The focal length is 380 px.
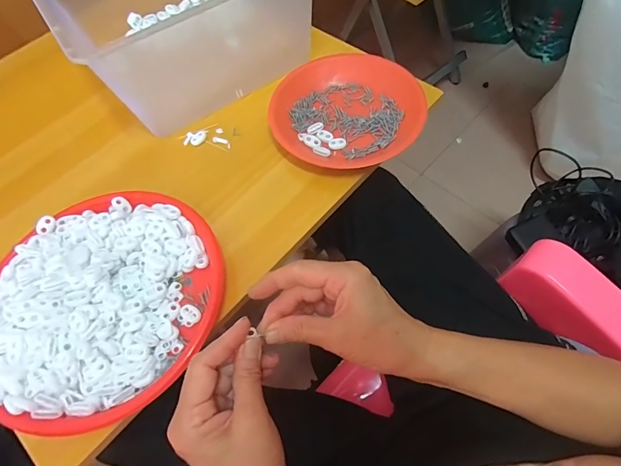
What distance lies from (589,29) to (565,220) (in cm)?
36.1

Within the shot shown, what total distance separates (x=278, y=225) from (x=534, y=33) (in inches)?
44.30

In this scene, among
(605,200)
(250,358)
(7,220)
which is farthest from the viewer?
(605,200)

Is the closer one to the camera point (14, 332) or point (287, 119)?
point (14, 332)

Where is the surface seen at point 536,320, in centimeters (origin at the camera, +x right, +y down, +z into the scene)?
(26.6, 10.3, 42.0)

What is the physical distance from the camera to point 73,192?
49.0cm

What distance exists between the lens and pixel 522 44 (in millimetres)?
1127

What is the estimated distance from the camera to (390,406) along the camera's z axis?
470 millimetres

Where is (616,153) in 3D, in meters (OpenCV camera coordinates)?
(0.645, -0.167, 0.737)

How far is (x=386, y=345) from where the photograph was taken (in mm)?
259

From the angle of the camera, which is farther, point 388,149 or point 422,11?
point 422,11

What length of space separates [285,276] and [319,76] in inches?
12.78

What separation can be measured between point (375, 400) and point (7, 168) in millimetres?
576

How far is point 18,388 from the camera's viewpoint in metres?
0.341

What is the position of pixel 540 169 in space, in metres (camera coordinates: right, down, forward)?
(0.602, -0.165, 0.930)

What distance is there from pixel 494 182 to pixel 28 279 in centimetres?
98.7

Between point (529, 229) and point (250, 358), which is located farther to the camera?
point (529, 229)

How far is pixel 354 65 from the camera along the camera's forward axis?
0.505m

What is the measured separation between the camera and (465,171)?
3.466 ft

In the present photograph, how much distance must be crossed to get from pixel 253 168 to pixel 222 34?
246 millimetres

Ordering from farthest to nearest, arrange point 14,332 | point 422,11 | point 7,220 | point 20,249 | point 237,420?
point 422,11 > point 7,220 > point 20,249 > point 14,332 > point 237,420

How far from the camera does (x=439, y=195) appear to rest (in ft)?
3.175

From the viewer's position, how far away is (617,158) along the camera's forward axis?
2.445 feet
